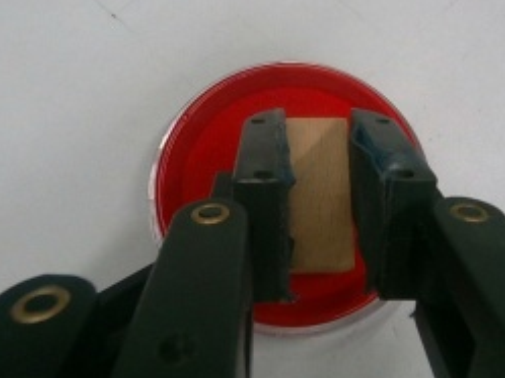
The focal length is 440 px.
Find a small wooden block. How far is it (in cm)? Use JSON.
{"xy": [317, 192], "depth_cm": 10.2}
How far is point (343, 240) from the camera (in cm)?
10.1
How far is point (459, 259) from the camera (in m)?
0.067
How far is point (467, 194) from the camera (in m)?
0.139
